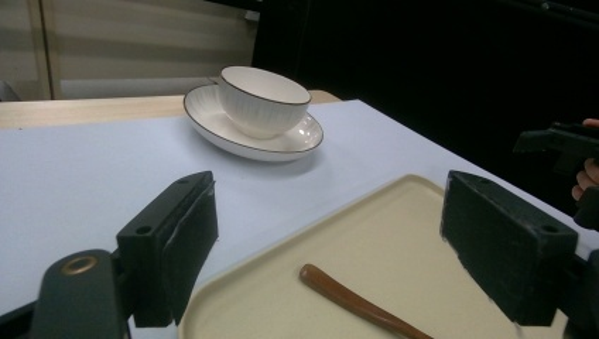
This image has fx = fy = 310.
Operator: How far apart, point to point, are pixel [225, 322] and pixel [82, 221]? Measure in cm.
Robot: 13.0 cm
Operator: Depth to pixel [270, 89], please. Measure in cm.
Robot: I'd say 42.3 cm.
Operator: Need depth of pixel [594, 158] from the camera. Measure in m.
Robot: 0.344 m.
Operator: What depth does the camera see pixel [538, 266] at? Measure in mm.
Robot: Its depth is about 64 mm.
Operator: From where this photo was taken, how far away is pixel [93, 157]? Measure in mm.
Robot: About 280 mm from the camera.
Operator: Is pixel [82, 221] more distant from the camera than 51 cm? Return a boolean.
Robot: False
